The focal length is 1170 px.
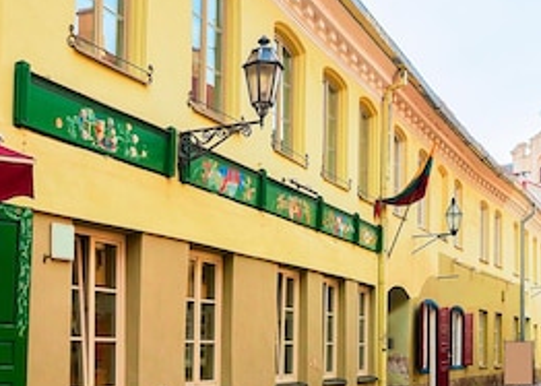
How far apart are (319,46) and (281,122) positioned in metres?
1.74

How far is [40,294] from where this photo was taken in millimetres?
9293

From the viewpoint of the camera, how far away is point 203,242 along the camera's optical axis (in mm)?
12620

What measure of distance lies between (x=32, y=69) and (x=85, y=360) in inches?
111

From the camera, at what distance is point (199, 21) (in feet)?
42.5

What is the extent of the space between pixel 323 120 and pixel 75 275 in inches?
310

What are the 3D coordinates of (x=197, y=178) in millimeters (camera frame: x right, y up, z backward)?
(-778, 155, -12370)

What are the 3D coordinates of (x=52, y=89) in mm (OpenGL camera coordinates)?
(-1759, 833, -9352)

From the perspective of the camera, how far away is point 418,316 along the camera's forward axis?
24.6 m

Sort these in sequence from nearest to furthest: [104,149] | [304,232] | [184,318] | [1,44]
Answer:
[1,44] < [104,149] < [184,318] < [304,232]

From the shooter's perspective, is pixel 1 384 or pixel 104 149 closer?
pixel 1 384

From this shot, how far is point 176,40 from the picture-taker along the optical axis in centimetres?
1201

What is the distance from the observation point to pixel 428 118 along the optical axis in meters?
24.5

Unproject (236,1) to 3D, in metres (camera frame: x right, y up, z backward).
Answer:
(-0.41, 2.29, -13.78)

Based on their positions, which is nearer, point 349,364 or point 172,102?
point 172,102

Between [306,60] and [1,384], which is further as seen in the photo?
[306,60]

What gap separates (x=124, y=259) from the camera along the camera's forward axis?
11171 millimetres

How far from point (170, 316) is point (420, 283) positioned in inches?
522

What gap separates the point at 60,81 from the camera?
31.4 ft

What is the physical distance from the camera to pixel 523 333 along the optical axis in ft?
126

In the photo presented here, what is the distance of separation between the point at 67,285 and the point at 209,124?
3.68 m

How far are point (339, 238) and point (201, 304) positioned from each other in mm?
5465

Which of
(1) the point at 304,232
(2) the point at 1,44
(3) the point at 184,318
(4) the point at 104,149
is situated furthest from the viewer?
(1) the point at 304,232
